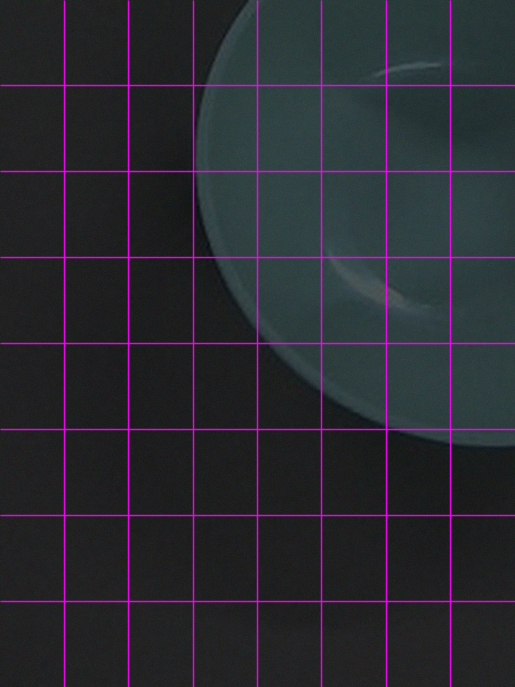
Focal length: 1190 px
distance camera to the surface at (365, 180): 32.8 cm.
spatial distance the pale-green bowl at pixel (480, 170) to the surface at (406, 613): 11.9 cm.
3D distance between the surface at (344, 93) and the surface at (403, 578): 13.0 cm.
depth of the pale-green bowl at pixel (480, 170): 32.9 cm.
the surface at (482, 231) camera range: 32.7 cm.
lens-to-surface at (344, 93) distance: 32.6 cm.
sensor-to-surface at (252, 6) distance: 28.1 cm.
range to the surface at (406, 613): 31.7 cm.
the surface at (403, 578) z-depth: 31.8 cm.
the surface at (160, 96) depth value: 33.6 cm.
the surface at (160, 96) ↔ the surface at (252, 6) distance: 6.2 cm.
